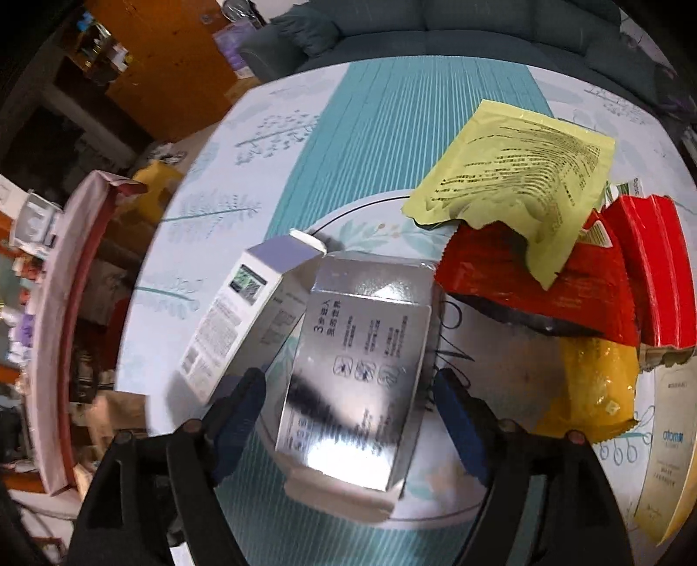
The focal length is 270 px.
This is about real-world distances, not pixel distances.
A straight line from the spot at pixel (174, 376) to the spot at pixel (385, 301) would be 18 cm long.
The z-distance from the camera to the spot at pixel (338, 135) is 20 cm.
As for the spot at pixel (205, 170) and the spot at pixel (447, 375), the farther away is the spot at pixel (205, 170).
The camera's distance to the spot at pixel (385, 301) comes out to 12 cm.
The distance from the camera to the spot at pixel (457, 273) is 11 cm.
The real-world distance between the spot at pixel (205, 170) and the spot at pixel (447, 375) is approximately 32 cm.
